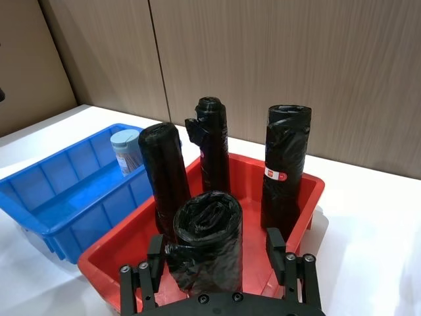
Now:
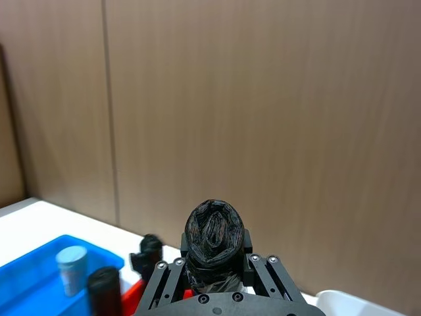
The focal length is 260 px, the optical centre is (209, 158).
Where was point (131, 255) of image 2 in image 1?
[186, 121]
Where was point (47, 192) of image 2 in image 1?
[97, 98]
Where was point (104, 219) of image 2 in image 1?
[155, 116]
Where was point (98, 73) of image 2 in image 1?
out of view
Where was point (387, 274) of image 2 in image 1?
out of view
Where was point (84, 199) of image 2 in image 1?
[132, 97]
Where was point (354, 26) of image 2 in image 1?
out of view
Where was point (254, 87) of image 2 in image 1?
out of view
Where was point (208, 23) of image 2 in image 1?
out of view
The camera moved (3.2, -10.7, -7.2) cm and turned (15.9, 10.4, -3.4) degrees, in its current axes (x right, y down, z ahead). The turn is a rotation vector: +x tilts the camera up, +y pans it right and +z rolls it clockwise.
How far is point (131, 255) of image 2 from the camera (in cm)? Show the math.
Same point in image 1: (186, 121)
Lens distortion: small
Corrected for the turn = (186, 121) rotated by (-15.9, -10.4, 3.4) degrees = (137, 191)
Disparity in y = 191 - 255 = -64 px
Pixels from centre = 191 - 158 = 33 px
Depth = (focal length * move down - pixels from centre * move ahead) / disparity = (260 * (-10.7) - 33 * (-7.2)) / (-64) = (-2782 - (-237.6)) / (-64) = -2544.4 / (-64) = 39.8 cm
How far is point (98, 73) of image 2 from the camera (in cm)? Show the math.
Same point in image 1: out of view, so can't triangulate
Estimated depth ~ 59.9 cm
